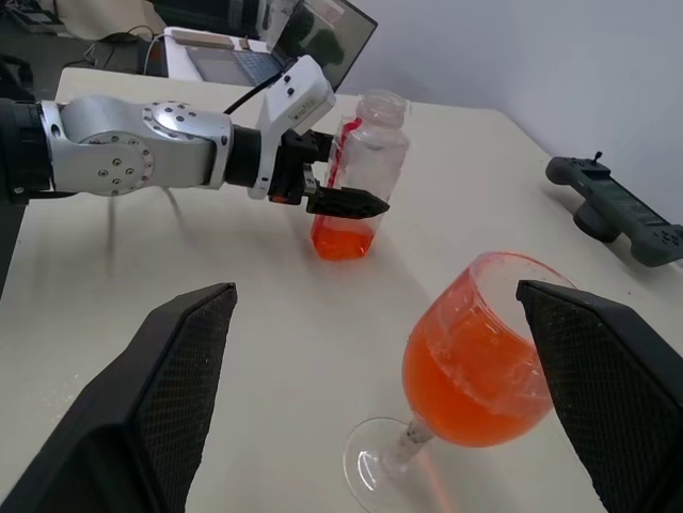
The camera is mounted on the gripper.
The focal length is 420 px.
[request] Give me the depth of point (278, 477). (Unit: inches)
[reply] 10
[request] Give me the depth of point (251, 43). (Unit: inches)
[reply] 46
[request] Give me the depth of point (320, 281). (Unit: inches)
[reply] 15
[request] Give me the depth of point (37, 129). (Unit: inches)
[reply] 11
